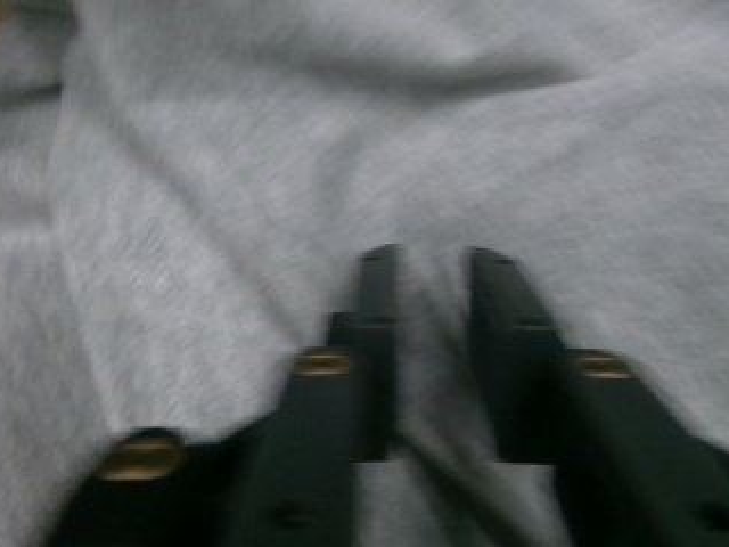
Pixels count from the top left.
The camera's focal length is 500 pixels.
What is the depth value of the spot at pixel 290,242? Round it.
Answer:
0.11 m
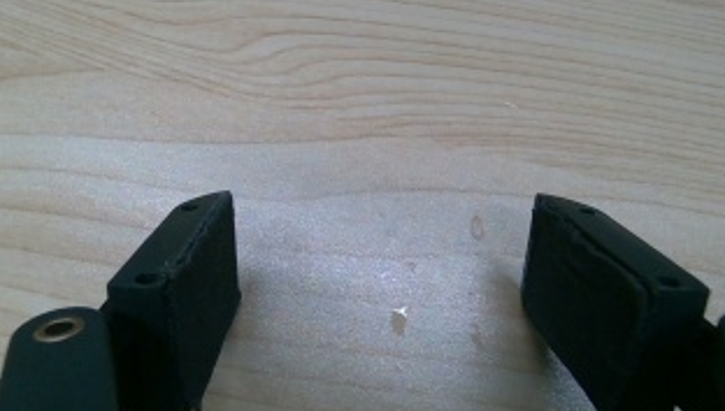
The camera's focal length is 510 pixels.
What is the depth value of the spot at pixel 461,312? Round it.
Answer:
0.11 m
